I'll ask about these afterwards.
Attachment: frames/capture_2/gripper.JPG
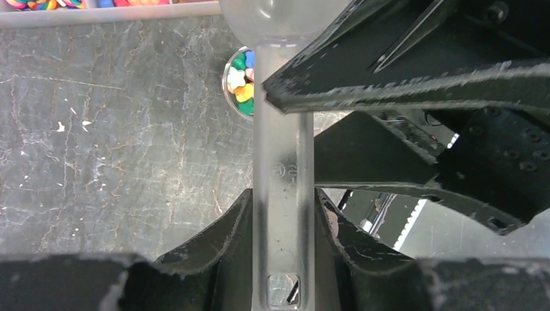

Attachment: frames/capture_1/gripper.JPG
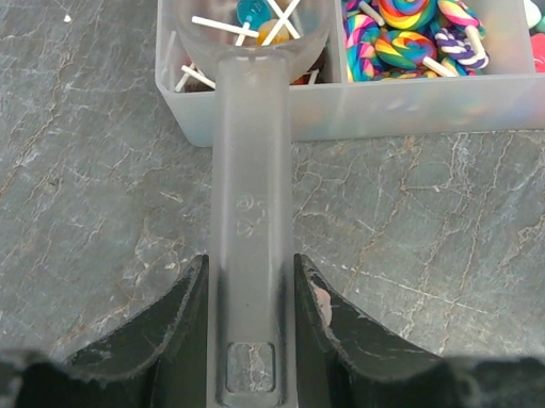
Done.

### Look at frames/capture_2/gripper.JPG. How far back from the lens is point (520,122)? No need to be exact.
Around 13 cm.

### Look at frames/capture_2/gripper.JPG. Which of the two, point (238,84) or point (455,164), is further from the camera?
Point (238,84).

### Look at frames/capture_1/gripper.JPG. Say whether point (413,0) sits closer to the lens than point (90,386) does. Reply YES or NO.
NO.

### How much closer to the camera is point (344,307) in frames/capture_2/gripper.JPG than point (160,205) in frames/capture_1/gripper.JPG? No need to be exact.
17 cm.

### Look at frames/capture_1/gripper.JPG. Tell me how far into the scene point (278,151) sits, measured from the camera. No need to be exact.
Around 15 cm.

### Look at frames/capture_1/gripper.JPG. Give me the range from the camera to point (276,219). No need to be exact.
Around 14 cm.

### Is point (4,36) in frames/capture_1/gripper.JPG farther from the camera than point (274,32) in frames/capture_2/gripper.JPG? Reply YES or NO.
YES.

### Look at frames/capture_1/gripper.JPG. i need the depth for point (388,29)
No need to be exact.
Around 21 cm.

